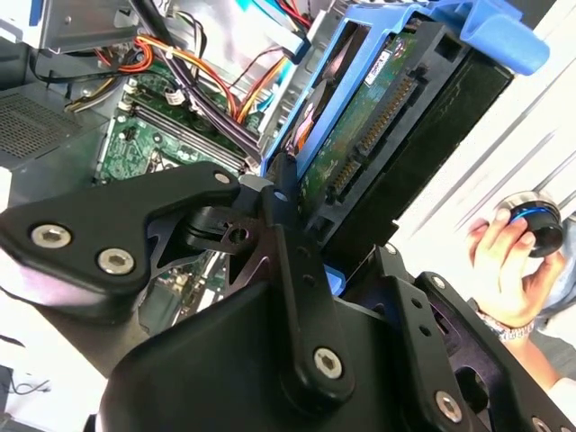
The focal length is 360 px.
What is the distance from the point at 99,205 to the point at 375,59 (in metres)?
0.10

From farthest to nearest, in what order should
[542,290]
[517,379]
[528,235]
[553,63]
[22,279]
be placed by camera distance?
1. [542,290]
2. [528,235]
3. [553,63]
4. [517,379]
5. [22,279]

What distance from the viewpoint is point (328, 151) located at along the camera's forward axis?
13.1cm

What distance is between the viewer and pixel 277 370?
67 mm

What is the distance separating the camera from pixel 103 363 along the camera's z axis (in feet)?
0.20

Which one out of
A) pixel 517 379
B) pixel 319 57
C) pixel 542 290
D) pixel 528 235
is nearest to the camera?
pixel 517 379

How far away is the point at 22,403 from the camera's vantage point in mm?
2043

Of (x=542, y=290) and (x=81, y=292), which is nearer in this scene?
(x=81, y=292)

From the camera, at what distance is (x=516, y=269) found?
393 millimetres

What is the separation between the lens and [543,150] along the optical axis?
39.0 cm

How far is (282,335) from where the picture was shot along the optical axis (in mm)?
70

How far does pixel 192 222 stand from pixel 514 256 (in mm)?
403

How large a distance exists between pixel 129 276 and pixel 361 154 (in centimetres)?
7.6

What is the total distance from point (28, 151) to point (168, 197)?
0.29 meters

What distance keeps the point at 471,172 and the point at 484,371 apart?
0.36m

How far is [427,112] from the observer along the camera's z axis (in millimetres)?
102

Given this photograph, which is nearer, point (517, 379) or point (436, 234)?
point (517, 379)

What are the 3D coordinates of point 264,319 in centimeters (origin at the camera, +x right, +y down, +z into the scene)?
(-0.5, 2.2, 7.6)

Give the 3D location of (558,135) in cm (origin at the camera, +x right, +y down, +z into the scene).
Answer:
(29.3, -8.5, 38.0)

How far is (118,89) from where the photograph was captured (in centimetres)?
38.6

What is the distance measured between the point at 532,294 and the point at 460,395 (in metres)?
0.44

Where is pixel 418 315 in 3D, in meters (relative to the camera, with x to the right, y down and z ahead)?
(0.033, 0.026, 0.090)
